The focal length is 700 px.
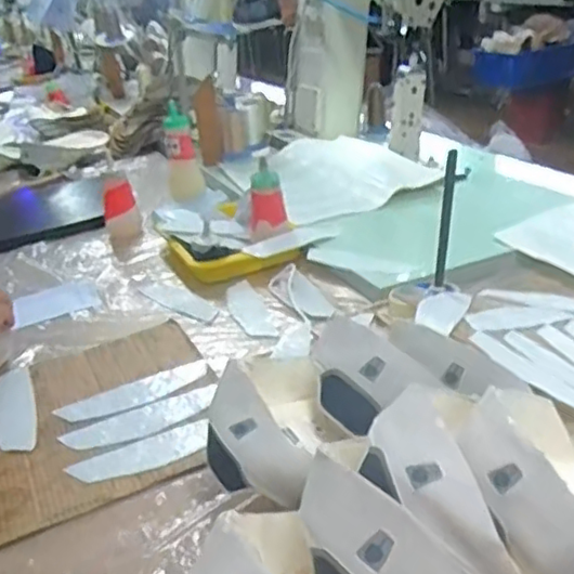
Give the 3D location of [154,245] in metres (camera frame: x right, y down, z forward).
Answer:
(-0.218, -0.068, 1.156)

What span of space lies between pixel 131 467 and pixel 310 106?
3.452ft

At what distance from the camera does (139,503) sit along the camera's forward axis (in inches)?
25.06

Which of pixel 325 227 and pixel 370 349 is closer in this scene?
pixel 370 349

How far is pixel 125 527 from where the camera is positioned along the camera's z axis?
1.996 feet

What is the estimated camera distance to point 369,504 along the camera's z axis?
0.440m

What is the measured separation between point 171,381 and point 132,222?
1.642 feet

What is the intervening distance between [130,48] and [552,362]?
186.9 centimetres

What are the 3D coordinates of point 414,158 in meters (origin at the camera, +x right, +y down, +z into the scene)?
(0.243, -0.245, 1.345)

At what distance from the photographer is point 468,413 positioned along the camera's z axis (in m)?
0.555

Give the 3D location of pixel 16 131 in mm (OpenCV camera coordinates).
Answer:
(-703, -404, 1842)

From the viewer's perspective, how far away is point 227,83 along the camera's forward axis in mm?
2115

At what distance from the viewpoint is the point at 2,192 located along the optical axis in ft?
5.030

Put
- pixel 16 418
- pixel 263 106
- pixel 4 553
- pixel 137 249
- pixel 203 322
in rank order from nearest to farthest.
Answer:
pixel 4 553, pixel 16 418, pixel 203 322, pixel 137 249, pixel 263 106

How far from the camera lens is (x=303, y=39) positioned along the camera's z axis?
150.2cm

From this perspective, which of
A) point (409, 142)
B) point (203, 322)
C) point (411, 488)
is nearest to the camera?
point (411, 488)

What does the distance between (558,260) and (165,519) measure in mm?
646

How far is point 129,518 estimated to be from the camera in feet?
2.032

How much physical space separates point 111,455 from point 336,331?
0.261m

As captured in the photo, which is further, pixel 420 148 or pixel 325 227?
pixel 420 148

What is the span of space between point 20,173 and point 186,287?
2.466 ft

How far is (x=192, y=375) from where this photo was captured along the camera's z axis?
812mm

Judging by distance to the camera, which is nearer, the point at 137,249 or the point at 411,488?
the point at 411,488
